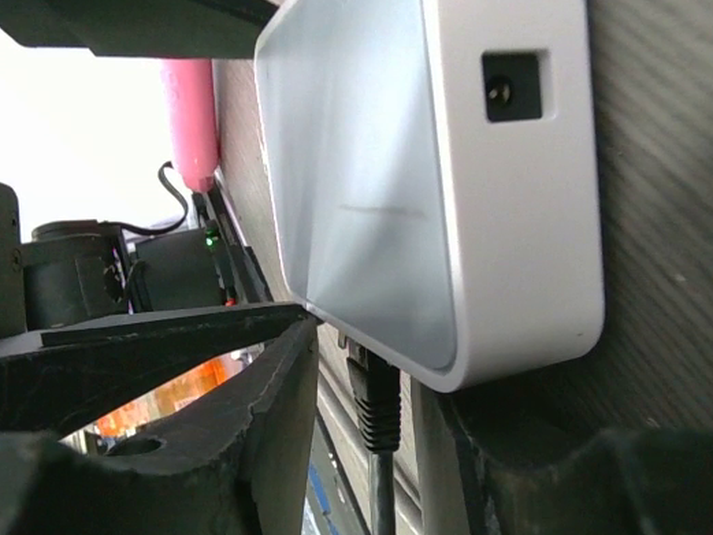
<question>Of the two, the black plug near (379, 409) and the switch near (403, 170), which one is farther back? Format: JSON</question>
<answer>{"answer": "black plug"}</answer>
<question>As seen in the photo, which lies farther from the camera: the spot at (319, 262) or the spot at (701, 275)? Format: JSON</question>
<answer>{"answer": "spot at (319, 262)"}</answer>
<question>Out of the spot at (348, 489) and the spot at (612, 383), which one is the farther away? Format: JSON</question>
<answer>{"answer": "spot at (348, 489)"}</answer>
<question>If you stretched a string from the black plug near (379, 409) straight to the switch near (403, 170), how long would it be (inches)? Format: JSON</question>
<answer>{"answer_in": 2.7}</answer>
